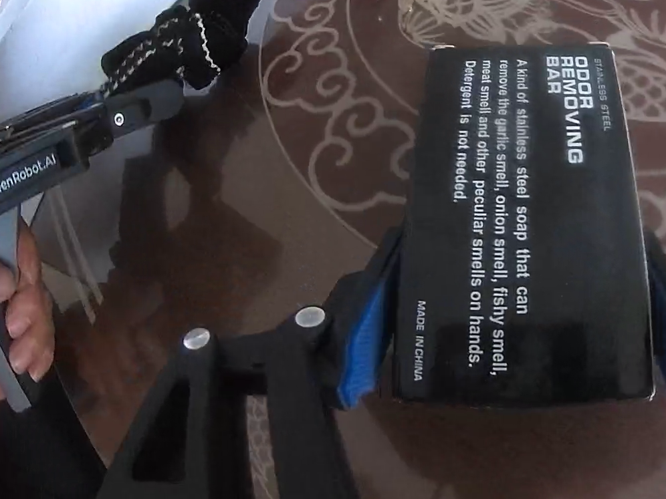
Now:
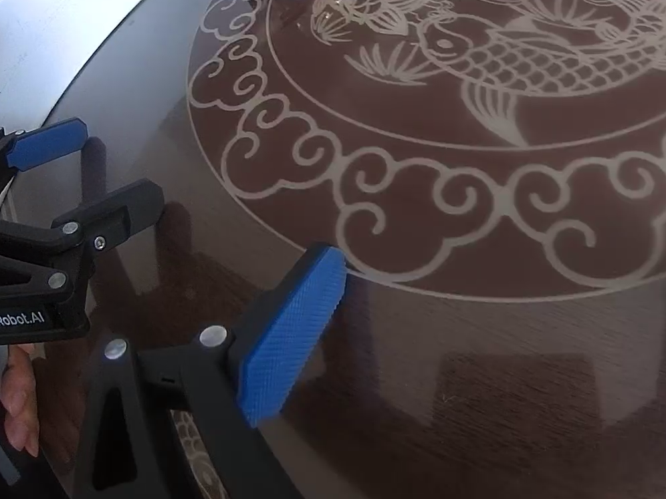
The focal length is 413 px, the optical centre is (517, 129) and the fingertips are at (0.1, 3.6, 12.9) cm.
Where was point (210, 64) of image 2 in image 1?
[287, 57]
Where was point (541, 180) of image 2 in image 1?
[646, 207]
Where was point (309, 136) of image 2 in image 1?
[409, 147]
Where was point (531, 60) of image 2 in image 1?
[633, 81]
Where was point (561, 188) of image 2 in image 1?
[663, 216]
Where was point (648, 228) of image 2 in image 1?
out of view
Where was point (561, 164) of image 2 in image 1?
[663, 192]
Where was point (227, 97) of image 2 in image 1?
[309, 96]
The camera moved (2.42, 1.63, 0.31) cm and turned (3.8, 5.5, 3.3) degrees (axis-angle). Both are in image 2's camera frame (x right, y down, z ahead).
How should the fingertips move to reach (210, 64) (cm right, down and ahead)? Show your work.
In image 1: (287, 57)
Lens distortion: too large to triangulate
Estimated depth ≈ 16.4 cm
Right of the camera ≈ -15.4 cm
Down from the camera ≈ -3.3 cm
Offset = (right, down, depth) - fingertips = (-15.4, -3.3, 16.4) - (0.1, 3.6, 12.9) = (-15.5, -6.9, 3.5) cm
Between the fingers? no
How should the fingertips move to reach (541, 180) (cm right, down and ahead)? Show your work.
In image 1: (646, 207)
Lens distortion: too large to triangulate
Estimated depth ≈ 12.9 cm
Right of the camera = (x - centre x) × depth / focal length = (541 - 517) × 12.9 / 413 = 0.7 cm
Down from the camera = (y - centre y) × depth / focal length = (180 - 129) × 12.9 / 413 = 1.6 cm
Offset = (right, down, depth) - fingertips = (0.7, 1.6, 12.9) - (0.1, 3.6, 12.9) = (0.6, -2.0, 0.0) cm
Between the fingers? no
